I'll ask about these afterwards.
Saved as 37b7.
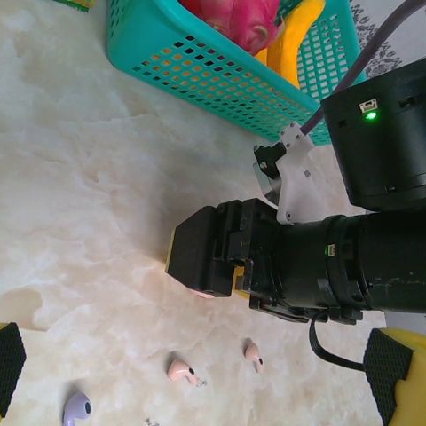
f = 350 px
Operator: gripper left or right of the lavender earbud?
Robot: Right.
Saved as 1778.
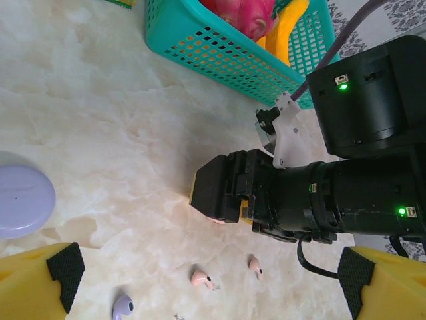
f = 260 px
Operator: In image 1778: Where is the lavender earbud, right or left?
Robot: Left.
